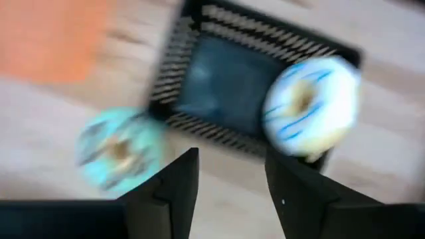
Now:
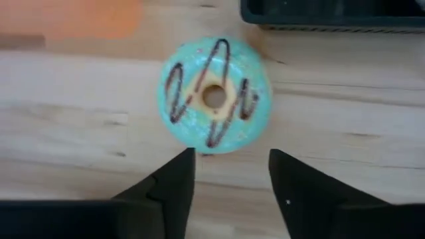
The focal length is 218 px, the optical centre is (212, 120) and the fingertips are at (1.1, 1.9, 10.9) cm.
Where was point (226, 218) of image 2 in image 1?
out of view
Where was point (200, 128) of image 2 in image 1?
[102, 173]
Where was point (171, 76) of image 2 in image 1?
[95, 129]
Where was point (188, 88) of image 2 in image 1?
[103, 141]
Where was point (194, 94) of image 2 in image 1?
[107, 147]
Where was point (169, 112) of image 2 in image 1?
[80, 156]
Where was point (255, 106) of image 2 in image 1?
[148, 167]
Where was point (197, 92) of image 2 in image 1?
[110, 146]
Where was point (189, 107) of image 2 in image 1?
[100, 155]
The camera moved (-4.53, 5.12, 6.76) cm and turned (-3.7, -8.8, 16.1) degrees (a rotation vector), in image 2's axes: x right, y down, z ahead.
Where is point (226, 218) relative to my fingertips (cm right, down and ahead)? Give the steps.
Same point in image 1: out of view, so can't triangulate
Depth ≈ 18.2 cm
Right of the camera = (x - centre x) × depth / focal length = (226 - 212) × 18.2 / 218 = 1.2 cm
Down from the camera = (y - centre y) × depth / focal length = (218 - 120) × 18.2 / 218 = 8.2 cm
From the fingertips = (right, down, depth) - fingertips = (1.2, 8.2, 18.2) - (1.1, 1.9, 10.9) = (0.1, 6.3, 7.3) cm
Between the fingers? no
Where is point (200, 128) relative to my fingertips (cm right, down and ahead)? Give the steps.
Same point in image 1: (102, 173)
Lens distortion: small
Corrected for the turn = (102, 173) rotated by (3.7, 8.8, -16.1) degrees = (158, 178)
Disparity in y = 178 - 128 = 50 px
Pixels from centre = 178 - 120 = 58 px
Depth = (focal length × move down - pixels from centre × move ahead) / disparity = (218 × 5.12 - 58 × 6.76) / 50 = (1116.16 - 392.08) / 50 = 724.08 / 50 = 14.5 cm
Right of the camera = (x - centre x) × depth / focal length = (200 - 212) × 14.5 / 218 = -0.8 cm
Down from the camera = (y - centre y) × depth / focal length = (128 - 120) × 14.5 / 218 = 0.5 cm
From the fingertips = (right, down, depth) - fingertips = (-0.8, 0.5, 14.5) - (1.1, 1.9, 10.9) = (-1.9, -1.4, 3.6) cm
Between the fingers? no
